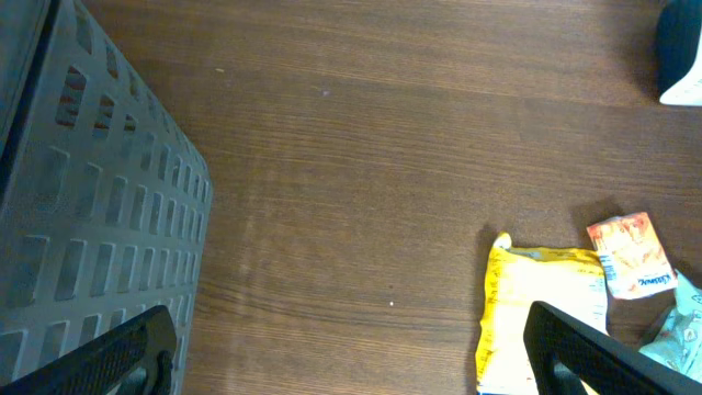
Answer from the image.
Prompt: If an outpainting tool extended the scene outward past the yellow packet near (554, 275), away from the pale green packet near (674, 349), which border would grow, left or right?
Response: left

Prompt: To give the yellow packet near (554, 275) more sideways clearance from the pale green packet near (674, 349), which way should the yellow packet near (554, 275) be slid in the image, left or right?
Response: left

